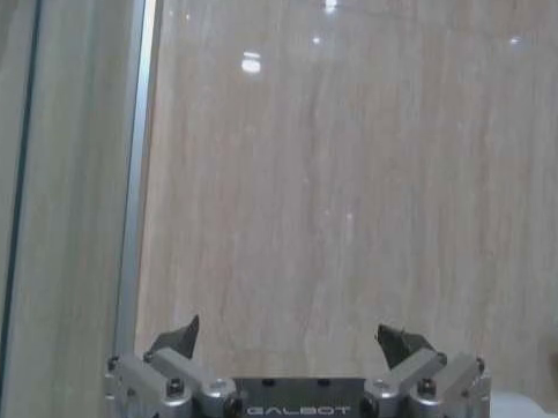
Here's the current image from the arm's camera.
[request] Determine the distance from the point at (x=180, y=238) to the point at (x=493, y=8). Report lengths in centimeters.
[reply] 85.4 centimetres.
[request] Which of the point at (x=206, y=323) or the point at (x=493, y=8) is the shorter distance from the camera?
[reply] The point at (x=206, y=323).
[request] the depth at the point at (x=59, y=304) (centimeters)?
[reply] 58.0 centimetres.
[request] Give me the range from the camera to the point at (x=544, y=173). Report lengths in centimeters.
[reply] 90.3 centimetres.
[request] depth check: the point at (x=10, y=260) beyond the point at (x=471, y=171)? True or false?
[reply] False.
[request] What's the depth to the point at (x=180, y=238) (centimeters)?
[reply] 81.3 centimetres.
